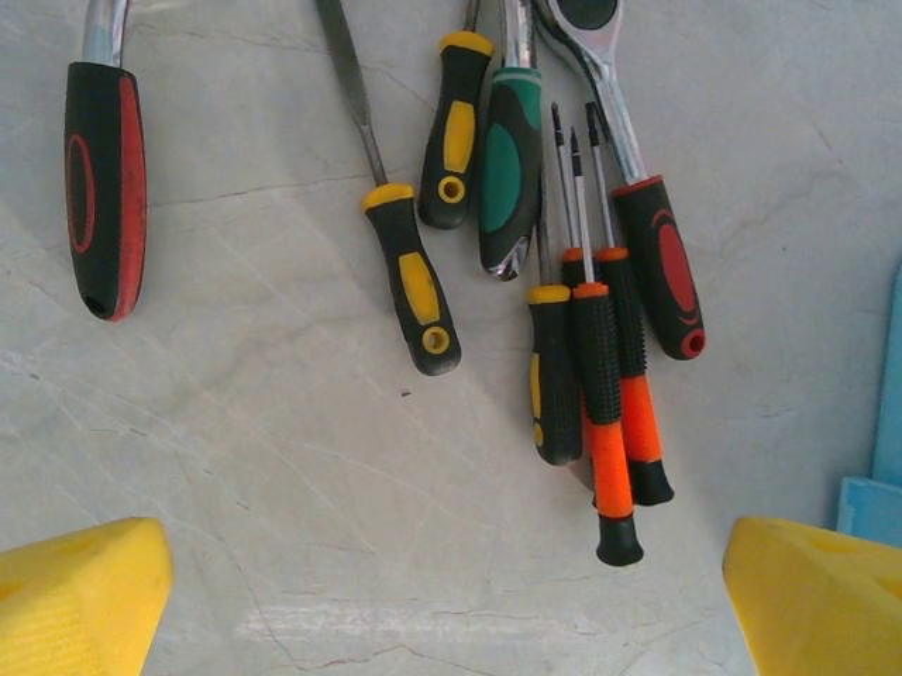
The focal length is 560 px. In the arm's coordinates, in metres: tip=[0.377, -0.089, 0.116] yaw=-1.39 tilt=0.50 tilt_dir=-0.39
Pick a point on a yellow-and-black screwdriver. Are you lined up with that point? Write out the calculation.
Yellow-and-black screwdriver: pixel (446, 186)
Spot straight below the gripper: (364, 436)
Gap right in the image: about 0.025 m
Gap up in the image: about 0.081 m
Image right, in the arm's axes = (cos(yaw), sin(yaw)) = (cos(-1.39), sin(-1.39)) = (0.180, -0.984)
Image up, in the arm's axes = (-sin(yaw), cos(yaw)) = (0.984, 0.180)
Move = gap right * image right + gap up * image up = 0.025 * (0.180, -0.984) + 0.081 * (0.984, 0.180) = (0.084, -0.010) m
Target = tip + move = (0.377, -0.089) + (0.084, -0.010) = (0.461, -0.099) m
Distance to move = sqrt(0.084^2 + (-0.010)^2) = 0.085 m
Lined up (within 0.02 m)? 0.085 >= 0.02, so no
